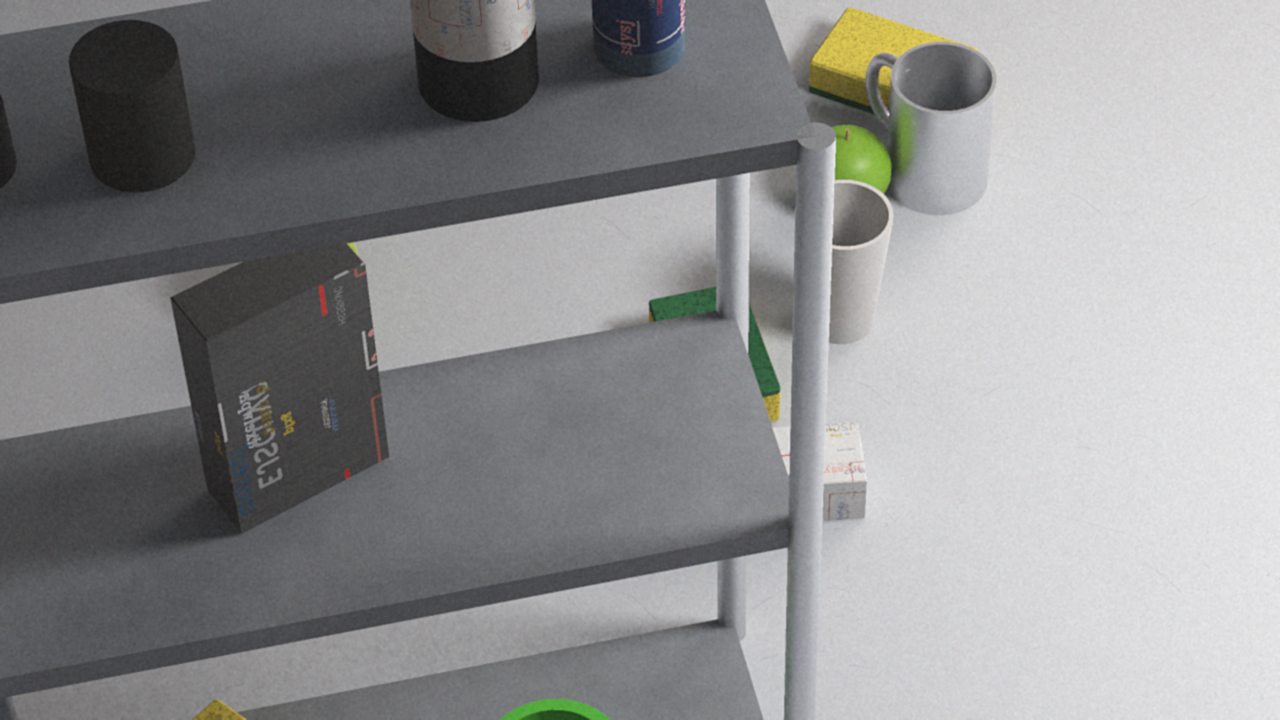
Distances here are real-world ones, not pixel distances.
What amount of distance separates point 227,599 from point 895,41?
0.905 metres

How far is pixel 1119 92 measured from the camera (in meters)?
2.450

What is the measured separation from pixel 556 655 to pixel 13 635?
46.0 cm

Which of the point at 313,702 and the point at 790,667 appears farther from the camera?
the point at 313,702

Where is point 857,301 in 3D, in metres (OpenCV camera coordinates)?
(0.154, -0.041, 2.245)

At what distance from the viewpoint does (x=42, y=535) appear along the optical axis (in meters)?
1.772

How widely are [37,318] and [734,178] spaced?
2.397 feet

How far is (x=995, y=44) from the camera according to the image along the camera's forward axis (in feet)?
8.167

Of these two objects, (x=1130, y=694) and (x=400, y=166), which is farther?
(x=1130, y=694)

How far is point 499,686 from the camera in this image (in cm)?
206.7

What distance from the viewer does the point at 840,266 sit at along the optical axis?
7.250 feet

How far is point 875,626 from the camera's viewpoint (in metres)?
2.115

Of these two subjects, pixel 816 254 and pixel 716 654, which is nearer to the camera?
pixel 816 254

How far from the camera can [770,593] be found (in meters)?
2.135

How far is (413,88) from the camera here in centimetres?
156.8

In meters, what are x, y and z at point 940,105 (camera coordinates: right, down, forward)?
(0.226, -0.191, 2.384)

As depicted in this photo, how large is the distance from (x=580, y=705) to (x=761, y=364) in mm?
319
